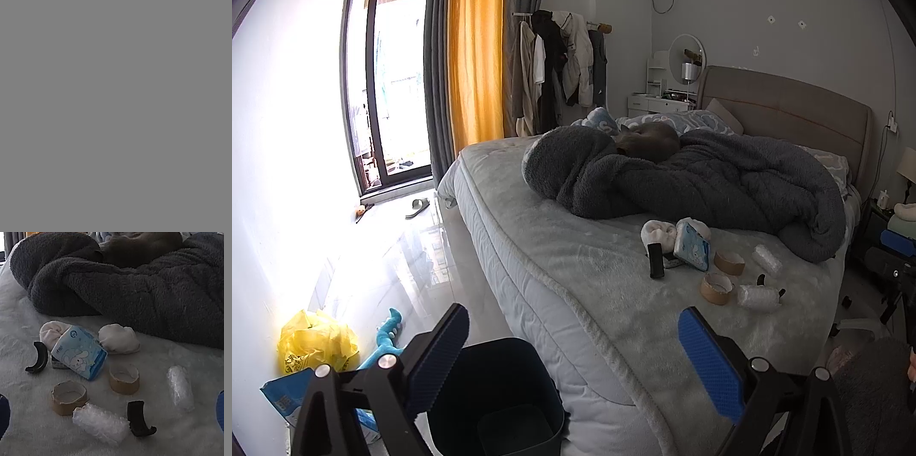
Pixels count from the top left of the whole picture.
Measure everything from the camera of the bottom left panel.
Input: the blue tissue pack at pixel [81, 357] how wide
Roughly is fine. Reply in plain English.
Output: In reality, the blue tissue pack at pixel [81, 357] is 3 inches wide.
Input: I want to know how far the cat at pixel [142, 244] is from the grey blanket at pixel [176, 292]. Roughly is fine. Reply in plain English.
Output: The cat at pixel [142, 244] and the grey blanket at pixel [176, 292] sit about 8 inches from each other.
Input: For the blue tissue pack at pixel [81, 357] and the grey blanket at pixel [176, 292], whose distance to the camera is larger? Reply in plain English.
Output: In terms of distance to the camera, between the blue tissue pack at pixel [81, 357] and the grey blanket at pixel [176, 292] the larger belongs to the grey blanket.
